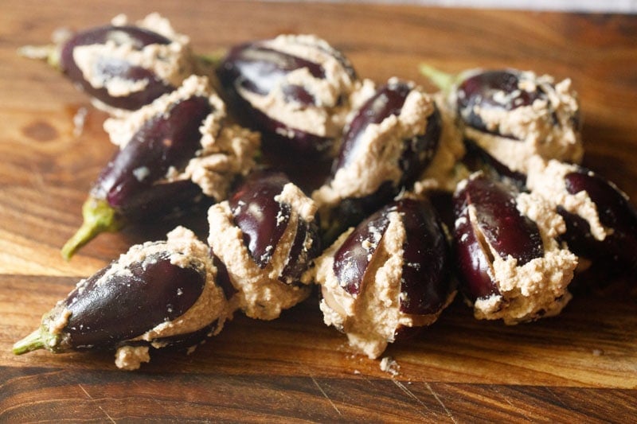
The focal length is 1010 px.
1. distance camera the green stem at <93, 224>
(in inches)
17.7 in
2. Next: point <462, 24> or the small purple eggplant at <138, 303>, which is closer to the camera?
The small purple eggplant at <138, 303>
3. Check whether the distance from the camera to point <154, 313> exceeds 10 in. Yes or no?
Yes
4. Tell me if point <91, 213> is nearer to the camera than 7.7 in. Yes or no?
No
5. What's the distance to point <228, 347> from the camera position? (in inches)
17.4 in
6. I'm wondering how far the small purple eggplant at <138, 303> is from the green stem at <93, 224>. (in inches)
2.3 in
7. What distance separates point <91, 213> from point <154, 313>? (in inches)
2.6 in
